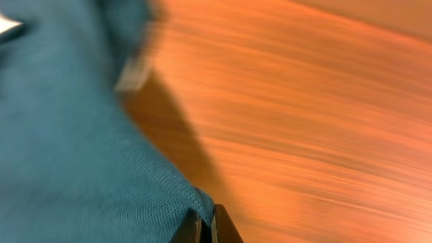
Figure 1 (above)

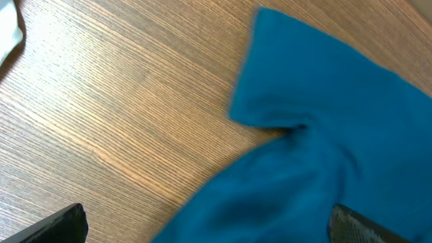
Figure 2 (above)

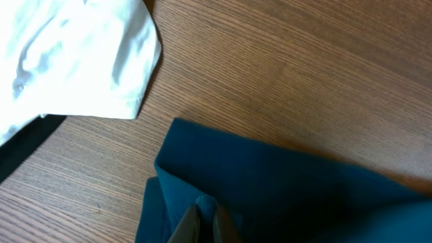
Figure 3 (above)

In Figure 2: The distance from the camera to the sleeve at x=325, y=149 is thirty centimetres.
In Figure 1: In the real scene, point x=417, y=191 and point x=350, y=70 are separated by eighteen centimetres, point to point.
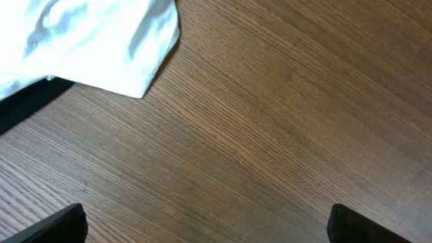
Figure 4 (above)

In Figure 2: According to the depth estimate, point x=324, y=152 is twenty-nine centimetres from the camera.
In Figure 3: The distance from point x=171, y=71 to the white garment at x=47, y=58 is nine centimetres.
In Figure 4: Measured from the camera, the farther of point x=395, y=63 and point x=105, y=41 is point x=395, y=63.
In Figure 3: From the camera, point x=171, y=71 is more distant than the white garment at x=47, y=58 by four centimetres.
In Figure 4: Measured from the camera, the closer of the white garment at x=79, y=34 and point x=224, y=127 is the white garment at x=79, y=34.
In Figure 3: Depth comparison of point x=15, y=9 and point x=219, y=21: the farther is point x=219, y=21.
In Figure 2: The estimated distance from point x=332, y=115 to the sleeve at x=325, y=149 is four centimetres.
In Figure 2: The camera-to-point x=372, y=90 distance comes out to thirty-one centimetres.
